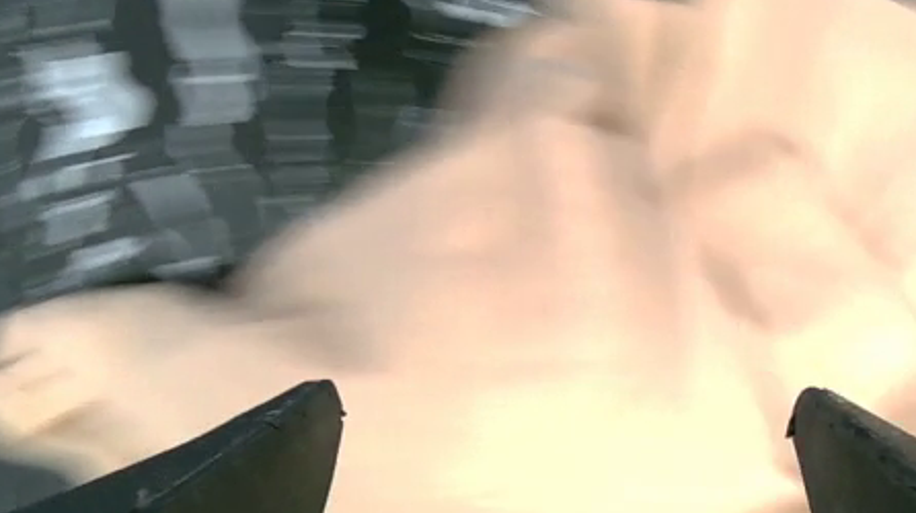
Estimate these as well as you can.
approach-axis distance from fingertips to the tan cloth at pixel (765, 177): 137 mm
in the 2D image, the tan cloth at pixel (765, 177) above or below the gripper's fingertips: above
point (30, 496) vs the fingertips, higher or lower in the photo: lower
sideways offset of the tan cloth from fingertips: 68 mm right
